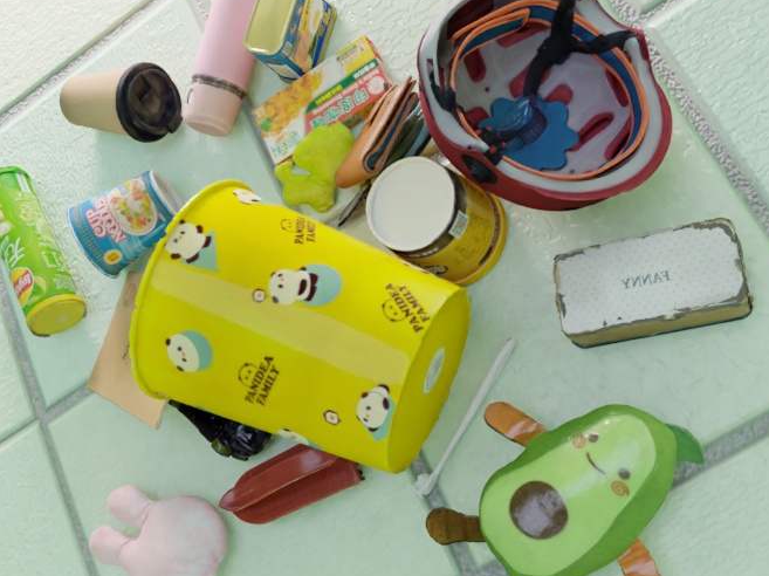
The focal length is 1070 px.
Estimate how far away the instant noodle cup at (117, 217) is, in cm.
122.9
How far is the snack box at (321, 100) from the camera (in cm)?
118.4
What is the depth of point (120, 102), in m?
1.230
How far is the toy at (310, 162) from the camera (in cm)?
115.4
